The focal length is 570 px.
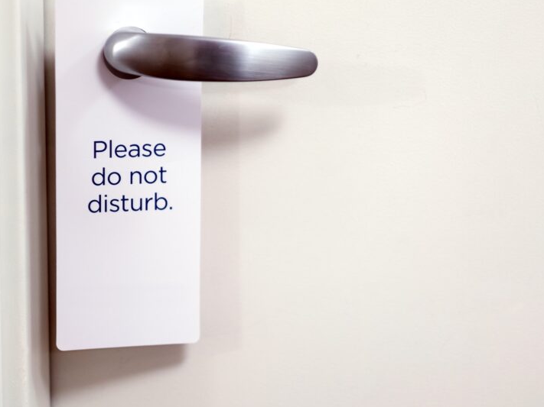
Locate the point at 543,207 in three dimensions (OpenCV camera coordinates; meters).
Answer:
(0.18, 0.00, 0.37)

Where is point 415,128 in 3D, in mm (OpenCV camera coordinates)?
(91, -47, 353)

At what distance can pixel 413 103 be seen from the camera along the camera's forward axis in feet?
1.15

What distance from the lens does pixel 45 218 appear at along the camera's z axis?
34 centimetres

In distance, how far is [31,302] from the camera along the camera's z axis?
32 cm

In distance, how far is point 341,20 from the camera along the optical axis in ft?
1.11

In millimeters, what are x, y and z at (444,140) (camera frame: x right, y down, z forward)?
(110, -40, 355)

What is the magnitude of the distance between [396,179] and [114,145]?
0.17 m

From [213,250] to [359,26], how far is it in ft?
0.54

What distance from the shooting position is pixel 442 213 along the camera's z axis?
1.18 ft

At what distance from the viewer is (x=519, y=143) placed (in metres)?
0.36

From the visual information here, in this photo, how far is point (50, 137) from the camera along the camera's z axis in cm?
34

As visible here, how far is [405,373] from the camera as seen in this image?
0.37 metres

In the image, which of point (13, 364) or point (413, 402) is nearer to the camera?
point (13, 364)

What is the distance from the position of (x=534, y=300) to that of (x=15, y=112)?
34 cm

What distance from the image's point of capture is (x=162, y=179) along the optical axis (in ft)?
1.06

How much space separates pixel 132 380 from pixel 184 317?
0.06 metres

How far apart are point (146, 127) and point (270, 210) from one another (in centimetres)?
9

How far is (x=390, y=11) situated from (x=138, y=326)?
0.79 ft
